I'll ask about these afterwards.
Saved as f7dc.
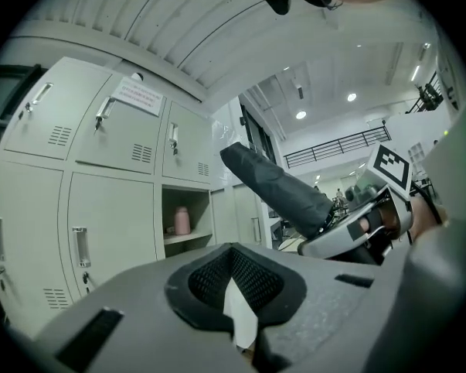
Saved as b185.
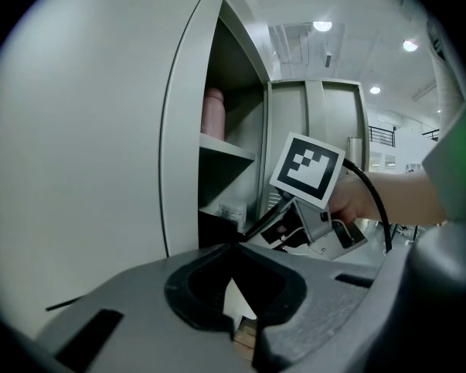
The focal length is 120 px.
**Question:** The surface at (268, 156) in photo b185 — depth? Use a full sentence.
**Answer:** The range from the camera to the surface at (268, 156) in photo b185 is 0.29 m.

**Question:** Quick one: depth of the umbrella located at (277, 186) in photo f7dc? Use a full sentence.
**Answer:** Seen from the camera, the umbrella located at (277, 186) in photo f7dc lies at a depth of 0.17 m.

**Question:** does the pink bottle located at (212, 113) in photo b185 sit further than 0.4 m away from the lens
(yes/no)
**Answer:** No

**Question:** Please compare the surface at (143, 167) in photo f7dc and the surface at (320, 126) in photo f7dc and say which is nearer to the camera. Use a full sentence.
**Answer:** Looking at the surface at (143, 167) in photo f7dc and the surface at (320, 126) in photo f7dc, what sits nearer the lens is the surface at (143, 167) in photo f7dc.

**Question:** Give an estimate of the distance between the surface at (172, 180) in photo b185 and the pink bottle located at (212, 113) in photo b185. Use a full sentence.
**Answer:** Measured in 3D, the distance from the surface at (172, 180) in photo b185 to the pink bottle located at (212, 113) in photo b185 is 0.22 m.

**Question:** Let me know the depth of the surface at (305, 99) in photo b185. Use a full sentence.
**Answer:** The depth at the surface at (305, 99) in photo b185 is 0.23 m.

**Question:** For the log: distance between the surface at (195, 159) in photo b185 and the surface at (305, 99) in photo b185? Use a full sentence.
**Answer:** The straight-line distance between the surface at (195, 159) in photo b185 and the surface at (305, 99) in photo b185 is 0.33 m.

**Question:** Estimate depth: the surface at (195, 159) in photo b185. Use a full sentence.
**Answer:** The surface at (195, 159) in photo b185 has a depth from the camera of 0.08 m.

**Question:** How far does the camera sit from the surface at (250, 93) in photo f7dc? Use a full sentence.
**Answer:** The distance from the camera to the surface at (250, 93) in photo f7dc comes out to 3.62 m.

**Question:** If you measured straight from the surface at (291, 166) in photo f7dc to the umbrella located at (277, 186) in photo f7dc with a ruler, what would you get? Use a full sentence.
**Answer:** Measured in 3D, the distance from the surface at (291, 166) in photo f7dc to the umbrella located at (277, 186) in photo f7dc is 6.71 m.

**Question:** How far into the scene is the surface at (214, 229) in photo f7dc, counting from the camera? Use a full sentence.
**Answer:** Measured from the camera, the surface at (214, 229) in photo f7dc is 0.55 m away.

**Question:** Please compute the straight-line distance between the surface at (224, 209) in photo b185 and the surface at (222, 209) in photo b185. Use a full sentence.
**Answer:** Measured point to point, the surface at (224, 209) in photo b185 and the surface at (222, 209) in photo b185 are 0.01 m apart.

